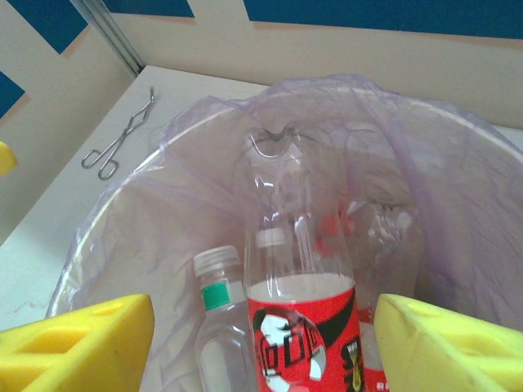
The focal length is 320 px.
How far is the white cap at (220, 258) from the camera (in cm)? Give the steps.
True span ~ 3.9 cm
Opposite edges: (193, 265), (237, 254)
Span in pixels = sqrt((237 - 193)**2 + (265 - 254)**2) = 45 px
Distance = focal length * true span / span in pixels = 320 * 3.9 / 45 = 27.7 cm
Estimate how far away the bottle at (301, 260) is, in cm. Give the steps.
True span ~ 6.5 cm
Opposite edges: (245, 267), (347, 255)
Span in pixels = sqrt((347 - 245)**2 + (267 - 255)**2) = 103 px
Distance = focal length * true span / span in pixels = 320 * 6.5 / 103 = 20.2 cm
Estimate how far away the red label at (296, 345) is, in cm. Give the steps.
True span ~ 6.3 cm
Opposite edges: (255, 350), (359, 339)
Span in pixels = sqrt((359 - 255)**2 + (350 - 339)**2) = 105 px
Distance = focal length * true span / span in pixels = 320 * 6.3 / 105 = 19.2 cm
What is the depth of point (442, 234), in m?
0.199
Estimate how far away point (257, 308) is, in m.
0.192
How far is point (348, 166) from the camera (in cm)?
20.9
